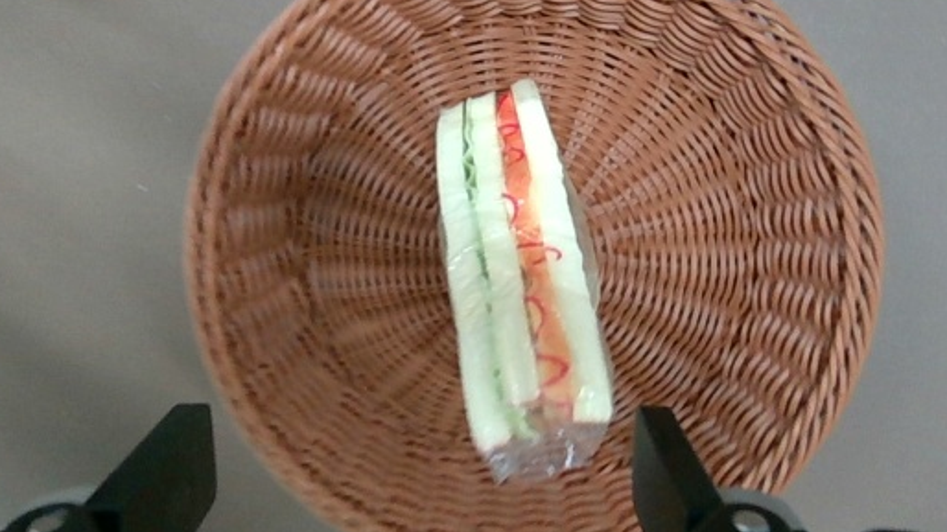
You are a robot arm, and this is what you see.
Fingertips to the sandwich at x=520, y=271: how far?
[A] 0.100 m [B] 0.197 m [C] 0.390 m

[A]

